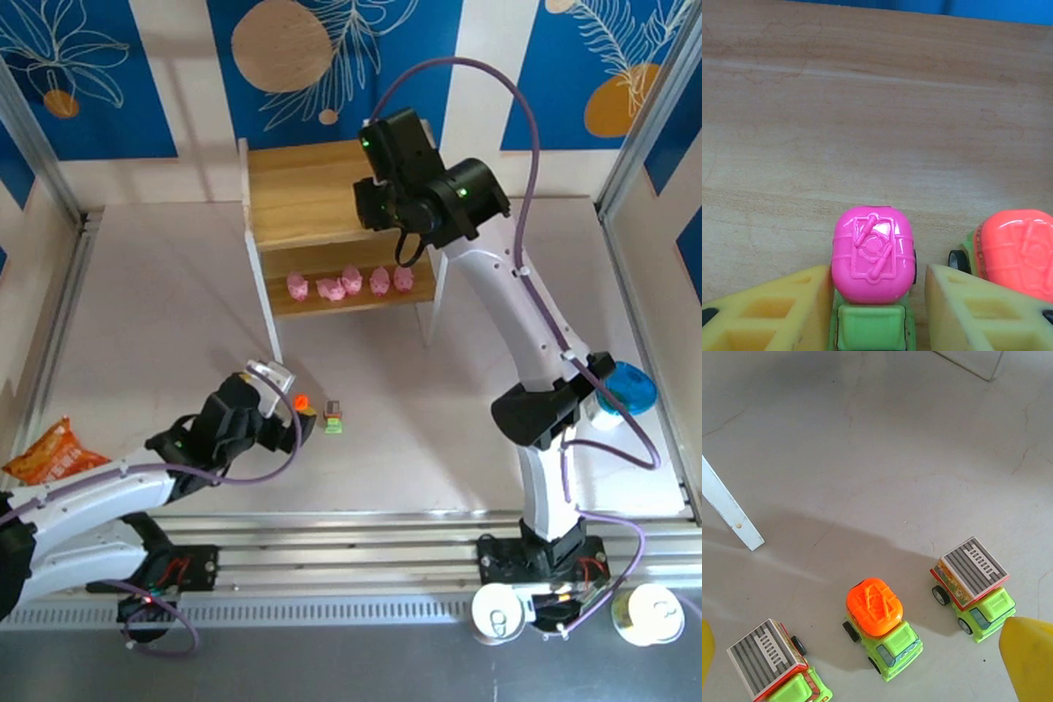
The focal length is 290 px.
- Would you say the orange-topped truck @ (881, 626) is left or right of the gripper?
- right
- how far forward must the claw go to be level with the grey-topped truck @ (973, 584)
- 2 inches
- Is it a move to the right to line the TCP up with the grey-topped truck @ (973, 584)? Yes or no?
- yes
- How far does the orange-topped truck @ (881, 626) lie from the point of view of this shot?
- 6 inches
